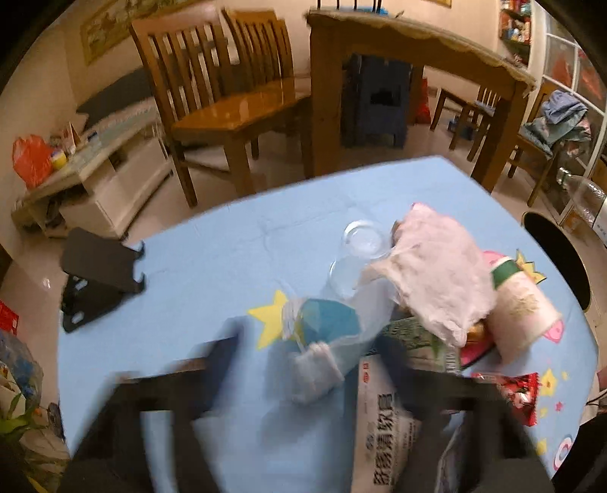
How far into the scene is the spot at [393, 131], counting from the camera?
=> Estimated at 1213 mm.
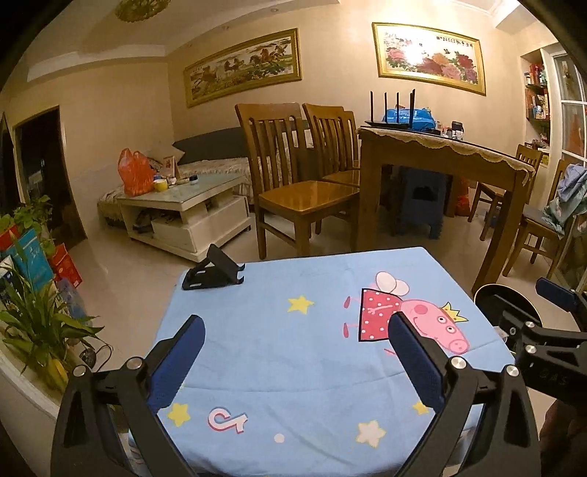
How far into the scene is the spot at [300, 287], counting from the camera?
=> Estimated at 463 mm.
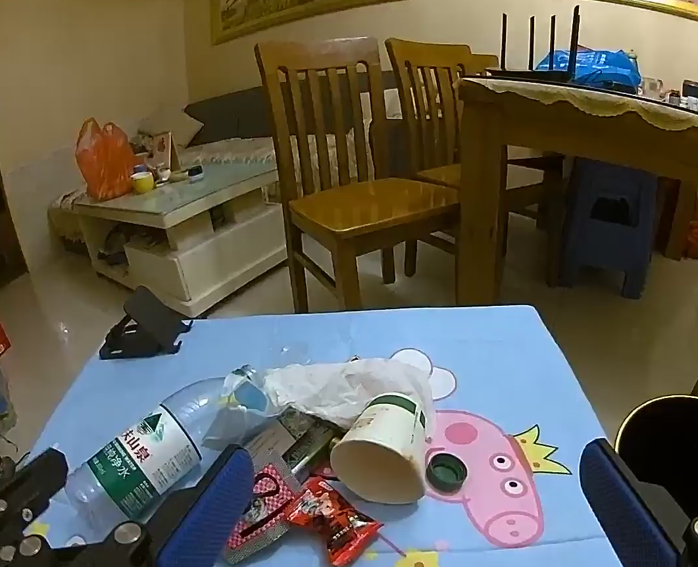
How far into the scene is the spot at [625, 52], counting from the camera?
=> Estimated at 1075 mm.
